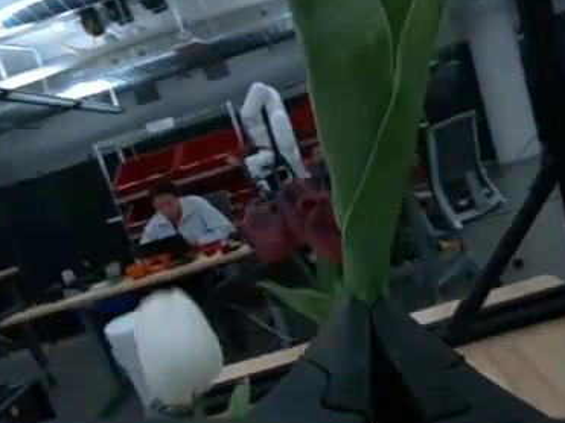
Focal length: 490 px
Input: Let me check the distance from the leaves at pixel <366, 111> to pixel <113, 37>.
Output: approximately 4.90 m
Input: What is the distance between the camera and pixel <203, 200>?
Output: approximately 3.24 m
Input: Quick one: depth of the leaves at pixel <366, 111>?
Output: approximately 0.11 m
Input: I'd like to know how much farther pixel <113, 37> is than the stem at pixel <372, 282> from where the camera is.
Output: approximately 4.42 m
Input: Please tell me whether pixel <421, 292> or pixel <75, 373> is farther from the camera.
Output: pixel <75, 373>
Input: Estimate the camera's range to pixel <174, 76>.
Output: approximately 4.74 m
